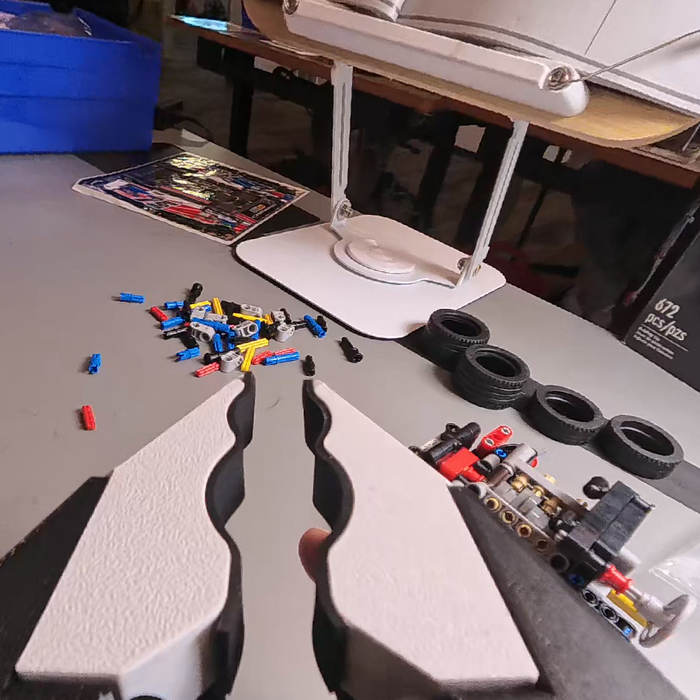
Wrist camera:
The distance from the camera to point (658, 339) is 0.452 meters.
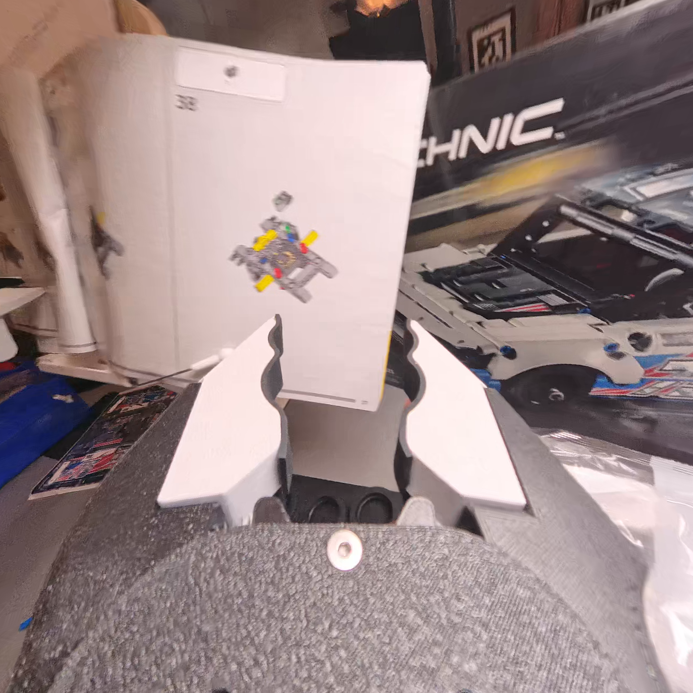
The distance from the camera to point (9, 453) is 0.440 meters.
